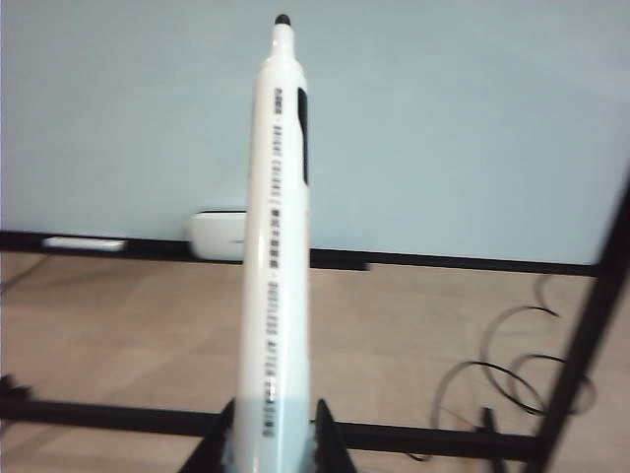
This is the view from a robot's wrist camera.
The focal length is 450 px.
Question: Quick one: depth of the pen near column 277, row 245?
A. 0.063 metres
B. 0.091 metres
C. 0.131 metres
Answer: B

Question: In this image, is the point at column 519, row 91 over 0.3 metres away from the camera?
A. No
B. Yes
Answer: B

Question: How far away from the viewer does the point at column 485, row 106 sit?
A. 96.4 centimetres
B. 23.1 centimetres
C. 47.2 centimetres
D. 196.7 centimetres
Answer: C

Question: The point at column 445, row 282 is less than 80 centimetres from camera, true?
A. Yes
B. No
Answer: B

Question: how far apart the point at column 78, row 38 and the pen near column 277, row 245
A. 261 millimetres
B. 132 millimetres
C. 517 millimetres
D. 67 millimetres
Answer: C

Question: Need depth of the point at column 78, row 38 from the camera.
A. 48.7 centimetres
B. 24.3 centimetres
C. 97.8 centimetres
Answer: A

